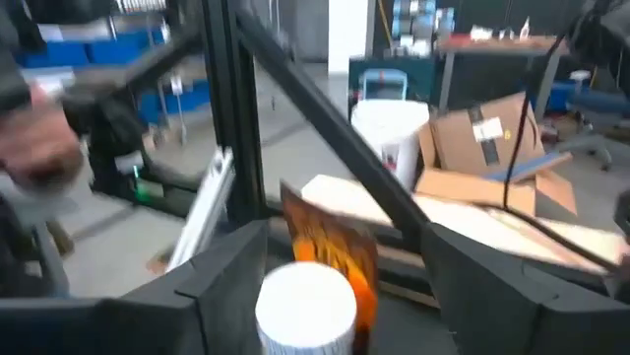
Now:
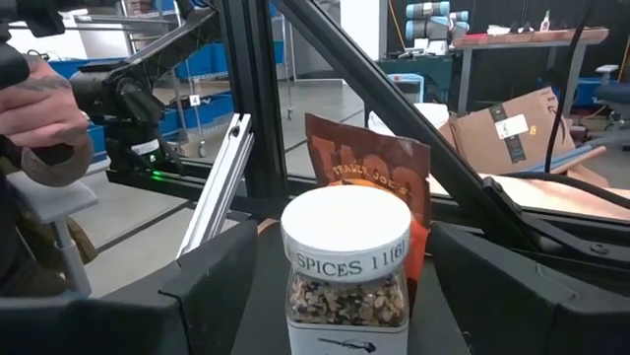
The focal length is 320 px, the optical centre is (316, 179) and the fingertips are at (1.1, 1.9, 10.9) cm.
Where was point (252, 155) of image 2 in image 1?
[233, 185]
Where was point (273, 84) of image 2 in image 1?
[253, 120]
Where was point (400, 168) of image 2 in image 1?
[357, 248]
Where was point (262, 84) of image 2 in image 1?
[243, 121]
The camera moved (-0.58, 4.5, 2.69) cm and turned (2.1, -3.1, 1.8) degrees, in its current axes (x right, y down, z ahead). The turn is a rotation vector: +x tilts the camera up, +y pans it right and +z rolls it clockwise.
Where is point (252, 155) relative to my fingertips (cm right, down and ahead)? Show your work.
Match in image 1: (233, 185)
Lens distortion: small
Without the rotation = (233, 185) rotated by (-2.1, 3.1, -1.8) degrees = (252, 199)
Disparity in y = 199 - 155 = 44 px
Pixels from centre = 199 - 179 = 20 px
Depth = (focal length · move down - pixels from centre · move ahead) / disparity = (320 · 4.5 - 20 · 2.69) / 44 = (1440 - 53.8) / 44 = 1386.2 / 44 = 31.5 cm
Right of the camera = (x - centre x) · depth / focal length = (252 - 316) · 31.5 / 320 = -6.3 cm
Down from the camera = (y - centre y) · depth / focal length = (155 - 179) · 31.5 / 320 = -2.4 cm
From the fingertips = (right, down, depth) - fingertips = (-6.3, -2.4, 31.5) - (1.1, 1.9, 10.9) = (-7.4, -4.3, 20.6) cm
Between the fingers? no
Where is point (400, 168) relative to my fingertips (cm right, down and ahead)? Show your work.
Match in image 1: (357, 248)
Lens distortion: small
Without the rotation = (357, 248) rotated by (-2.1, 3.1, -1.8) degrees = (378, 259)
Disparity in y = 259 - 168 = 91 px
Pixels from centre = 259 - 179 = 80 px
Depth = (focal length · move down - pixels from centre · move ahead) / disparity = (320 · 4.5 - 80 · 2.69) / 91 = (1440 - 215.2) / 91 = 1224.8 / 91 = 13.5 cm
Right of the camera = (x - centre x) · depth / focal length = (400 - 316) · 13.5 / 320 = 3.5 cm
Down from the camera = (y - centre y) · depth / focal length = (168 - 179) · 13.5 / 320 = -0.5 cm
From the fingertips = (right, down, depth) - fingertips = (3.5, -0.5, 13.5) - (1.1, 1.9, 10.9) = (2.4, -2.4, 2.6) cm
Between the fingers? no
